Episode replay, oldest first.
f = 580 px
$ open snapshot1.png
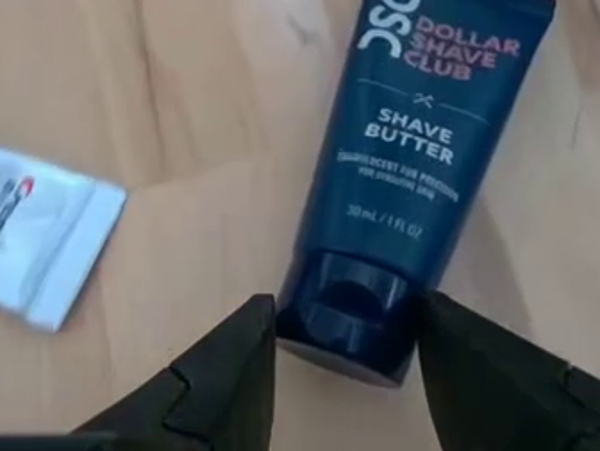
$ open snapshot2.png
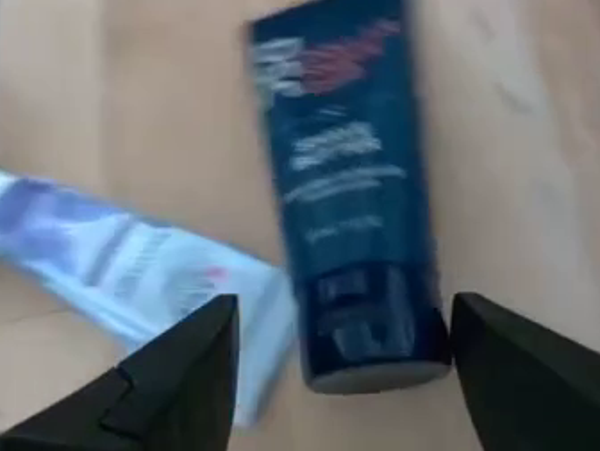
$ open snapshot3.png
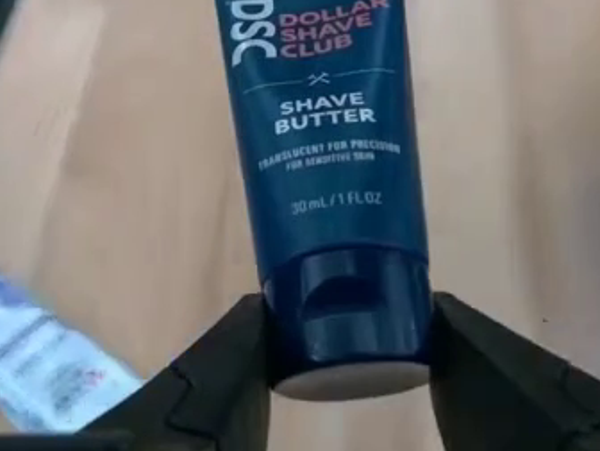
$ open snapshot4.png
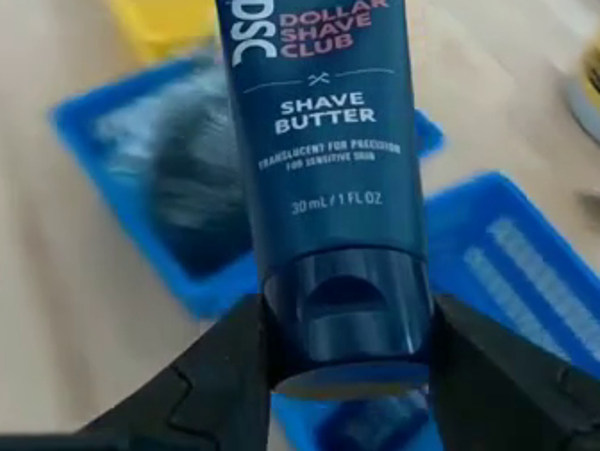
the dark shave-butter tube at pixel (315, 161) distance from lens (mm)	94
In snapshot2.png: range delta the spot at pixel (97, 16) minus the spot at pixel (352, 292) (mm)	72
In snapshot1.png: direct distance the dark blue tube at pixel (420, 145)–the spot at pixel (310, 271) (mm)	34
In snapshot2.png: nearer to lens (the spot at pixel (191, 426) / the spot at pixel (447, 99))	spot at pixel (191, 426)
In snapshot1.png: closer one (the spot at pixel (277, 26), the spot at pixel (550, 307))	spot at pixel (550, 307)
